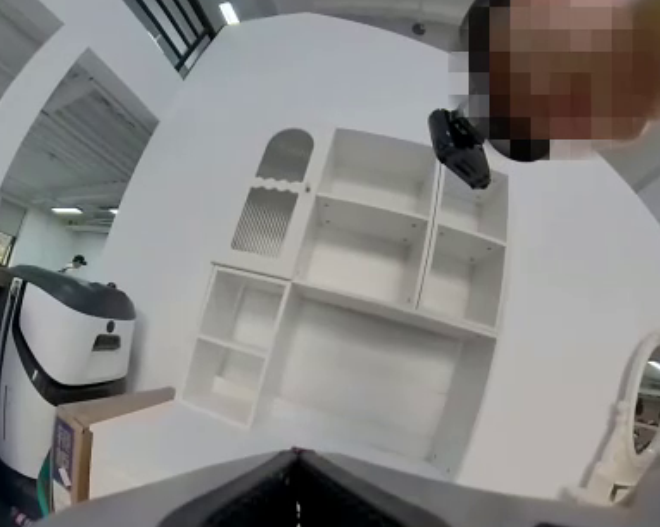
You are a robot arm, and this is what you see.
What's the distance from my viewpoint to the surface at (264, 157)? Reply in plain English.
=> The surface at (264, 157) sits about 96.7 cm away.
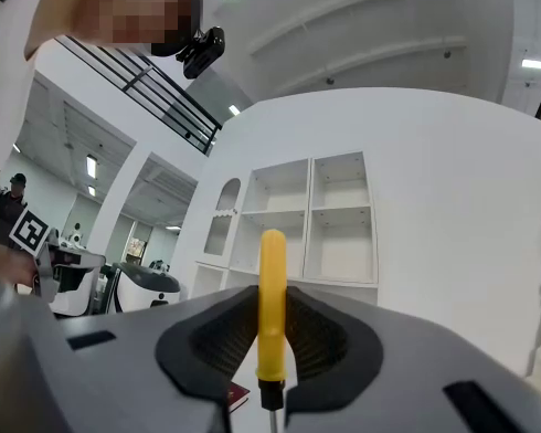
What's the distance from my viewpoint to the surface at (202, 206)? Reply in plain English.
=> The surface at (202, 206) sits about 189.7 cm away.
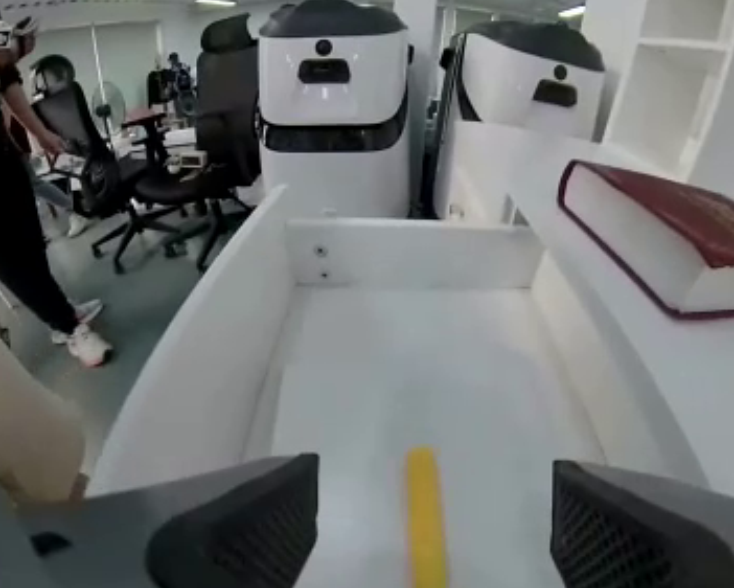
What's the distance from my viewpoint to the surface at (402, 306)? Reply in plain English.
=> The surface at (402, 306) sits about 33.7 cm away.
